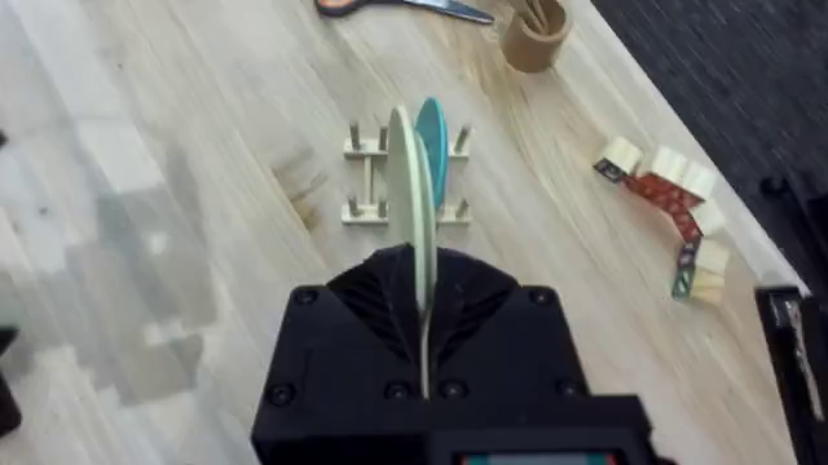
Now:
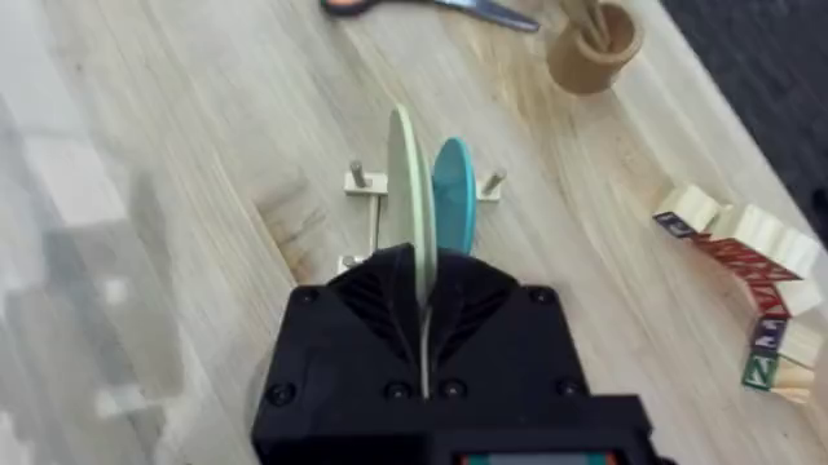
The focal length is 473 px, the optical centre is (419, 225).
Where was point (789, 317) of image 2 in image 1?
[702, 236]
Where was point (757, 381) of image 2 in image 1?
[681, 290]
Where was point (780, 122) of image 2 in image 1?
[727, 116]
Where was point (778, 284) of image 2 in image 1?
[692, 212]
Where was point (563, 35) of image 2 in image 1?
[511, 24]
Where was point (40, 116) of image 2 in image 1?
[89, 105]
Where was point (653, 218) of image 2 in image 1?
[593, 168]
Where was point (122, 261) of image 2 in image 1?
[162, 219]
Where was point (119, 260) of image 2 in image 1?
[160, 218]
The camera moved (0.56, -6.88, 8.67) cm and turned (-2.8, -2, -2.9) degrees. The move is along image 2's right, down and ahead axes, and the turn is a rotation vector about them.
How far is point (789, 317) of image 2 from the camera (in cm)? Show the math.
Same point in image 1: (702, 236)
Lens distortion: small
With the camera's turn undone = (702, 236) rotated by (2.8, 2, 2.9) degrees = (724, 228)
Parallax in y = 228 - 317 = -89 px
Pixels from centre = 228 - 225 = 3 px
Depth = (focal length * move down - pixels from centre * move ahead) / parallax = (473 * (-6.88) - 3 * 8.67) / (-89) = (-3254.24 - 26.01) / (-89) = -3280.25 / (-89) = 36.9 cm
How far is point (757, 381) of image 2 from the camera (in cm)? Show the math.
Same point in image 1: (681, 290)
Lens distortion: small
With the camera's turn undone = (681, 290) rotated by (2.8, 2, 2.9) degrees = (698, 281)
Parallax in y = 281 - 381 = -100 px
Pixels from centre = 281 - 225 = 56 px
Depth = (focal length * move down - pixels from centre * move ahead) / parallax = (473 * (-6.88) - 56 * 8.67) / (-100) = (-3254.24 - 485.52) / (-100) = -3739.76 / (-100) = 37.4 cm
